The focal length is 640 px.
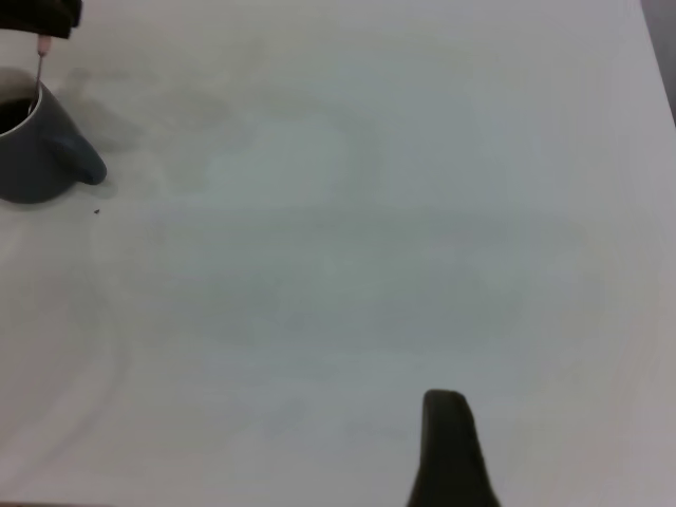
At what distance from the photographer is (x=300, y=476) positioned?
1.484ft

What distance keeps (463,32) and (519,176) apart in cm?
18.7

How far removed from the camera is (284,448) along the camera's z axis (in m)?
0.462

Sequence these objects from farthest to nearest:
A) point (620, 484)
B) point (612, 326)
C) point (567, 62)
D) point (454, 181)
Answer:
1. point (567, 62)
2. point (454, 181)
3. point (612, 326)
4. point (620, 484)

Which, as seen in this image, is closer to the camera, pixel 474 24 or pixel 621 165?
pixel 621 165

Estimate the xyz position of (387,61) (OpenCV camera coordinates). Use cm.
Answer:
(5.5, -19.8, 64.8)

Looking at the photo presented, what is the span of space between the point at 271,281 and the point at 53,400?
0.608 feet

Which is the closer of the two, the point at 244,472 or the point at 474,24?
the point at 244,472

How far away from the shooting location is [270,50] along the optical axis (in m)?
0.657

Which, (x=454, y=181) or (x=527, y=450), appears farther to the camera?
(x=454, y=181)

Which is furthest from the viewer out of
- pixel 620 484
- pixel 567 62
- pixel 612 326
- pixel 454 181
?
pixel 567 62

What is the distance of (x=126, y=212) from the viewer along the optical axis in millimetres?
561

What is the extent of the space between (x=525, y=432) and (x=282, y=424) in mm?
175

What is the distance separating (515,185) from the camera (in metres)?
0.573

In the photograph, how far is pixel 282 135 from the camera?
0.602 m

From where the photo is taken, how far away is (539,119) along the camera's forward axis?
61.0cm

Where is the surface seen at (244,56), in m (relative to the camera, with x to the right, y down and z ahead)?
(-0.089, -0.205, 0.653)

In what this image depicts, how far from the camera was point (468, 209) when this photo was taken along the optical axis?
561 millimetres

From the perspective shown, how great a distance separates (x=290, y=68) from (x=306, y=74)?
0.018 meters

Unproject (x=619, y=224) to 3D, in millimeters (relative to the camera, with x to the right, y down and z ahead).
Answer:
(245, -29, 552)

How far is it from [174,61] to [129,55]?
4.8 cm

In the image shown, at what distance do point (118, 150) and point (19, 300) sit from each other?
6.37 inches

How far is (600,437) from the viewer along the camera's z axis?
0.464 meters
